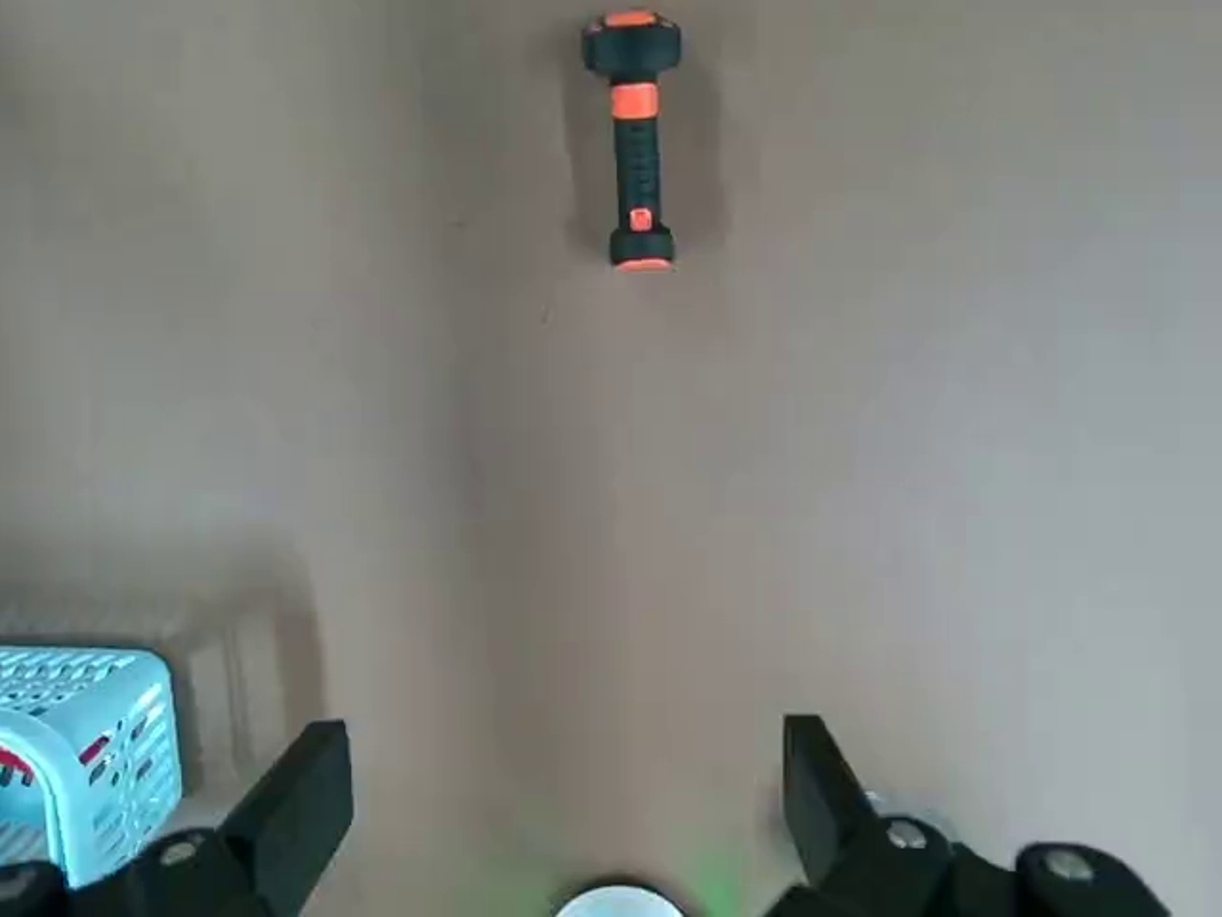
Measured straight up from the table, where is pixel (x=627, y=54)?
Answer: 84 mm
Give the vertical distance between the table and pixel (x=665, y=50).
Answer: 80 mm
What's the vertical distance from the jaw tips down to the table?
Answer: 482 mm
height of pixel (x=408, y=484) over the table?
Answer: 0 mm
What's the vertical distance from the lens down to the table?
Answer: 621 mm
